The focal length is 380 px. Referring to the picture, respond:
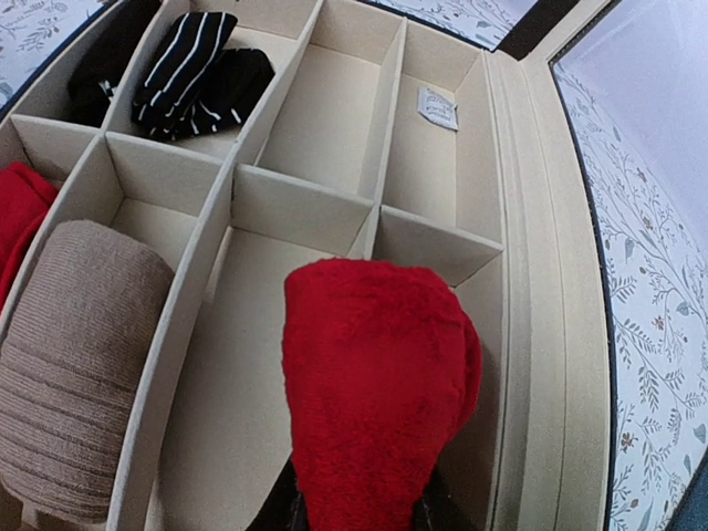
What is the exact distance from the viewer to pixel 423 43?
0.740ft

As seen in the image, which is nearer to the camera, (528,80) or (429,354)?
(429,354)

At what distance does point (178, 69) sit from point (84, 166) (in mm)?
76

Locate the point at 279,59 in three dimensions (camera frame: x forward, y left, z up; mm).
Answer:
(229, 53, 140)

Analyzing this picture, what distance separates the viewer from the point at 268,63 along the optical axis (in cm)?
19.7

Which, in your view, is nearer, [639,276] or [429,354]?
[429,354]

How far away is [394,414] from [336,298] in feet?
0.086

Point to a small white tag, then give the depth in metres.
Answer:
(437,107), 0.245 metres

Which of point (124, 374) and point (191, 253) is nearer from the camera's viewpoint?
point (124, 374)

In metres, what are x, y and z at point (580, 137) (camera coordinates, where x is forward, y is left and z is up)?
(0.306, -0.216, 0.121)

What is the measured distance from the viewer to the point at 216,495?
12.5cm

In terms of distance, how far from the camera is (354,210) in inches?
5.75

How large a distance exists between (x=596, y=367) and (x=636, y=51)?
425 millimetres

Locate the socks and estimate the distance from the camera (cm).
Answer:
(376, 387), 6.9 cm

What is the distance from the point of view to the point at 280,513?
0.060m

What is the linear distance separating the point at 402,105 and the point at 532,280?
0.154 metres

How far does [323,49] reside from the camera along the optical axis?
0.247 metres

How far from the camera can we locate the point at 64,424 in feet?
0.237

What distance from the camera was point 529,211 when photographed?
0.157 m
